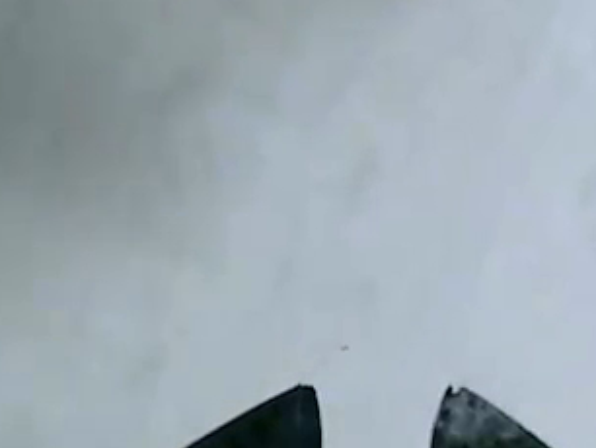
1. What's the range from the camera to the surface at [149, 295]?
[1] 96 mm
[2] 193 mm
2
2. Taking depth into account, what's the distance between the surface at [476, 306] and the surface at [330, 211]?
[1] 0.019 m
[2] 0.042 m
2
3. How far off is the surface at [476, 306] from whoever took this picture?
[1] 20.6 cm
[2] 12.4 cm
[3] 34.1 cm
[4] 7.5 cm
1
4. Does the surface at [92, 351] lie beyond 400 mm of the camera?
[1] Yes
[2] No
2
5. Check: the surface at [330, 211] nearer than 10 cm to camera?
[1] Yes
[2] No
2
